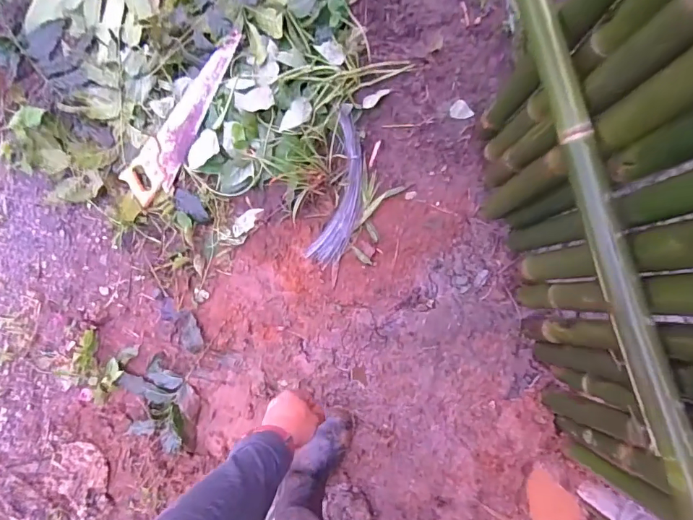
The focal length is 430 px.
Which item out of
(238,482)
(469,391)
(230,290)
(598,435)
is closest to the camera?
(238,482)

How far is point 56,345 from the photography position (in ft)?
3.903

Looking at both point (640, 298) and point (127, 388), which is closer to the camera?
point (640, 298)

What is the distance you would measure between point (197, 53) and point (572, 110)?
2.769 ft

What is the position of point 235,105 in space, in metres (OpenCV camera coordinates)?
(-0.258, -0.356, 1.008)

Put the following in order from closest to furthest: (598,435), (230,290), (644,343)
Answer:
1. (644,343)
2. (598,435)
3. (230,290)

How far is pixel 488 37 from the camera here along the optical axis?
0.959 metres

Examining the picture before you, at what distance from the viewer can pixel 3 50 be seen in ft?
3.853

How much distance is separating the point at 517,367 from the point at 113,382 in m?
0.988

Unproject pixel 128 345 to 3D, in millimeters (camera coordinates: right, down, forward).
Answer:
(-587, 233, 1136)

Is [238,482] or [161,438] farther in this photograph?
[161,438]

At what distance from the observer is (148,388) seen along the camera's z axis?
1104mm

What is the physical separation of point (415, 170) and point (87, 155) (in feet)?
2.806

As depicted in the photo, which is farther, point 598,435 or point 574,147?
point 598,435

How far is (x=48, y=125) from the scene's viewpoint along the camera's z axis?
116.5cm

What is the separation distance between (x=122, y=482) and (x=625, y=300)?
4.168ft

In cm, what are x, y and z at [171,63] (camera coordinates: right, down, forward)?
(-42.5, -47.4, 105.9)

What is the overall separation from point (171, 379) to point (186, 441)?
167 millimetres

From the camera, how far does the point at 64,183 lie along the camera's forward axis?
3.921 feet

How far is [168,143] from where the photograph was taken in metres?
1.098

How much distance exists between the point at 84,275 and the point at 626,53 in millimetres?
1282

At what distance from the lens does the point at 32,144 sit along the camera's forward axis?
1143 mm

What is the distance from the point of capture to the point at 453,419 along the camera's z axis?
0.996 m
